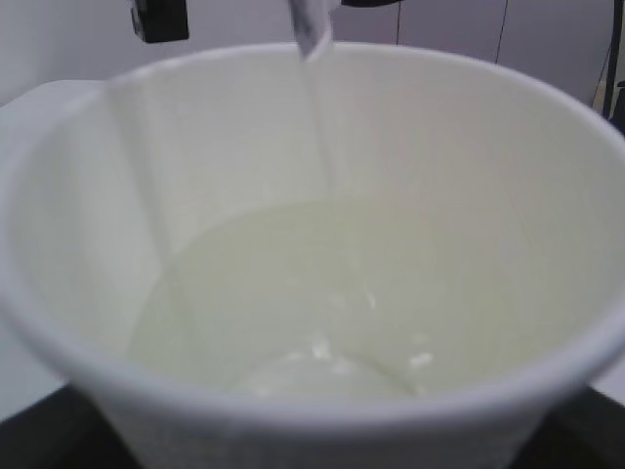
Point (20, 65) appears at a camera distance of 58.1cm.
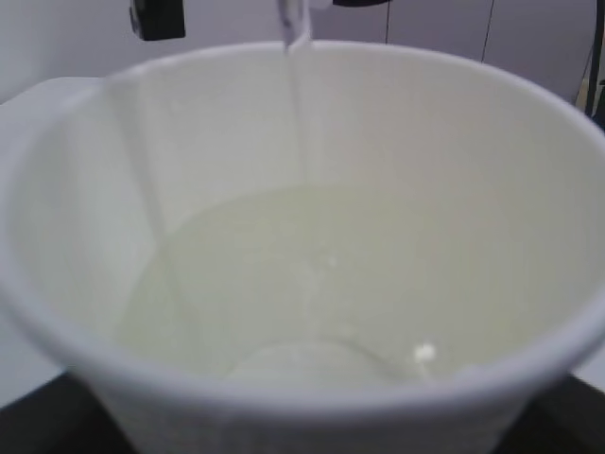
Point (71, 35) appears at a camera distance of 60.7cm.
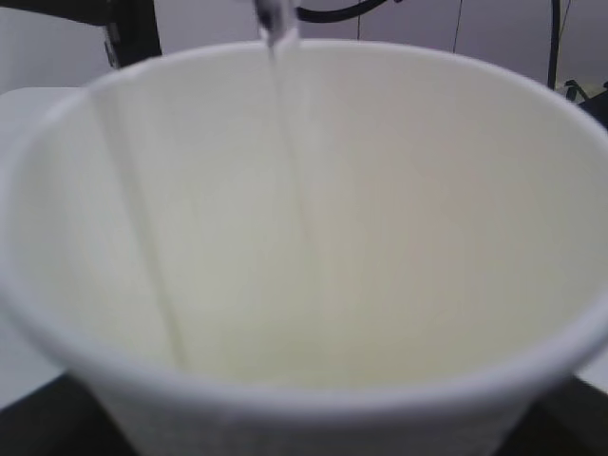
Point (23, 77) appears at a camera distance of 60.8cm.
